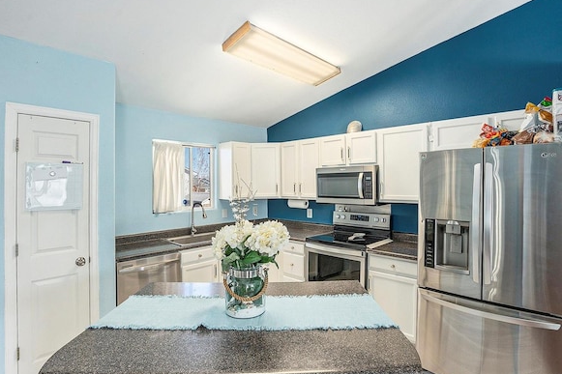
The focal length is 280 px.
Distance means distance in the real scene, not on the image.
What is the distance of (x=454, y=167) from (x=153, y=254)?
2.79 meters

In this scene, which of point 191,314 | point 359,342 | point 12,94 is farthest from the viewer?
point 12,94

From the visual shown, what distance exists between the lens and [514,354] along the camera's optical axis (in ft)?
6.09

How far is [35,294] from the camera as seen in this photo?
218 cm

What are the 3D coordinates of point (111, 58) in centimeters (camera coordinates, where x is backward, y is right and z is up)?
(-241, -144, 110)

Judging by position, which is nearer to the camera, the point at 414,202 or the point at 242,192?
the point at 414,202

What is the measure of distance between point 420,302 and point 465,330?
0.36m

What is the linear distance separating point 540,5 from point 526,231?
2.02 metres

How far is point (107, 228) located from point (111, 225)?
0.04 meters

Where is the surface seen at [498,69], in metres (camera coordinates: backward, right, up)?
(-2.60, 2.02, 1.10)

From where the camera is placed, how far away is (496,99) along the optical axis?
8.58ft

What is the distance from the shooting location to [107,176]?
2.48 metres

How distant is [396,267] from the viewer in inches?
103

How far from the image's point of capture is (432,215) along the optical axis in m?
2.27

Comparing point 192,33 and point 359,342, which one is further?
point 192,33

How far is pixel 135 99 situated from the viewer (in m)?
3.12

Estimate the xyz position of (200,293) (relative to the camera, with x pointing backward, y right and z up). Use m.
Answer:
(-1.64, -0.46, -0.61)

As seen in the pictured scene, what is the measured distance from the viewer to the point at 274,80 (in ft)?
10.6

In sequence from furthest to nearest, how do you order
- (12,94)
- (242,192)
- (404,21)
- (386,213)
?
(242,192) → (386,213) → (404,21) → (12,94)

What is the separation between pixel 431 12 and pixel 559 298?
2.32 metres

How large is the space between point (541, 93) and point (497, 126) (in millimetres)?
515

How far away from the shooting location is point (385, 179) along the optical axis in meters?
3.00

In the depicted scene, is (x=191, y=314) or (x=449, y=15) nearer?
(x=191, y=314)
